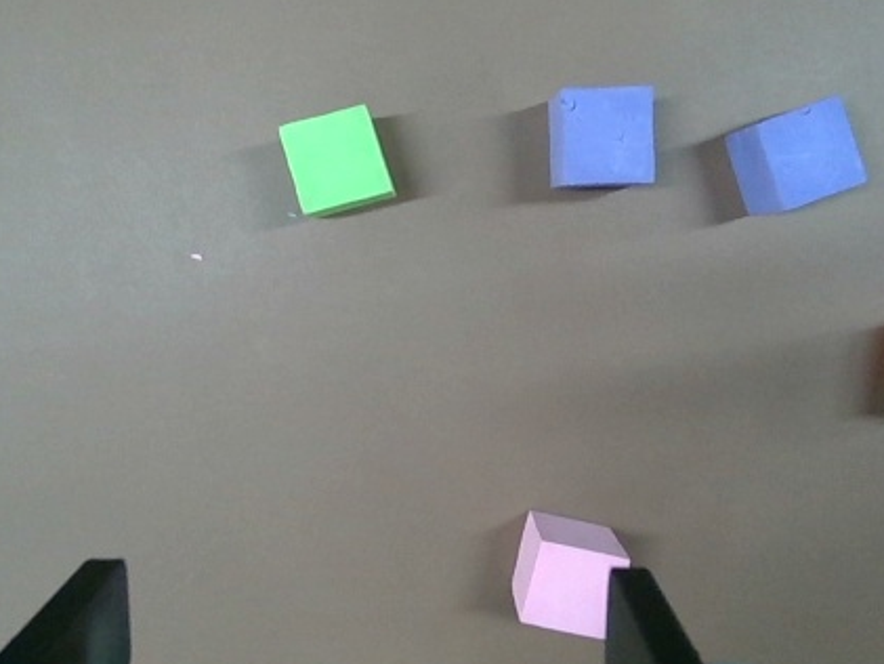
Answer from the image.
The Euclidean distance from the gripper fingertips to the green block at (332,150) is thirty-nine centimetres.
The Euclidean distance from the gripper fingertips to the pink block at (565,559) is forty-one centimetres.
The Euclidean distance from the gripper fingertips to the purple block at (603,129) is forty-two centimetres.
